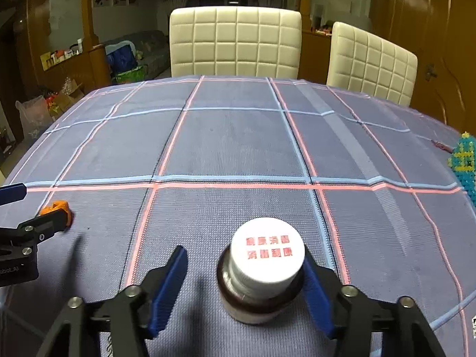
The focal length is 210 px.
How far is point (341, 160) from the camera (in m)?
0.235
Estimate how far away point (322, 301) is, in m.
0.072
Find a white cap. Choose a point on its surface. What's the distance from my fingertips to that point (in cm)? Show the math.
Where the fingertips would meet: pixel (242, 257), depth ≈ 12.9 cm
White cap: pixel (267, 247), depth ≈ 8.0 cm
Ahead = object depth - fingertip depth = 8.0 - 12.9 = -4.9 cm
Right of the fingertips ≈ 0.9 cm
Down from the fingertips ≈ -1.8 cm
Total distance = sqrt(ahead^2 + right^2 + down^2) = sqrt((-4.9)^2 + 0.9^2 + (-1.8)^2) = 5.3 cm
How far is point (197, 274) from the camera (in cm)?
14.0
